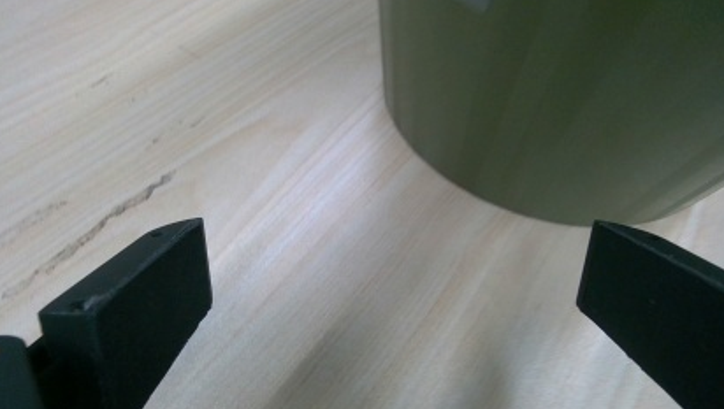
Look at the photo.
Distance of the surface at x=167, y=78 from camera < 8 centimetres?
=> no
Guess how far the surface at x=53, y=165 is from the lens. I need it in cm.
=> 16.7 centimetres
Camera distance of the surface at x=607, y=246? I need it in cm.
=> 8.0 centimetres
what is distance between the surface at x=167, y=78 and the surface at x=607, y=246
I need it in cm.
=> 20.7 centimetres
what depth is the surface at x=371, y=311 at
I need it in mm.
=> 132 millimetres
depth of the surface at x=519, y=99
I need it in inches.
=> 4.3 inches
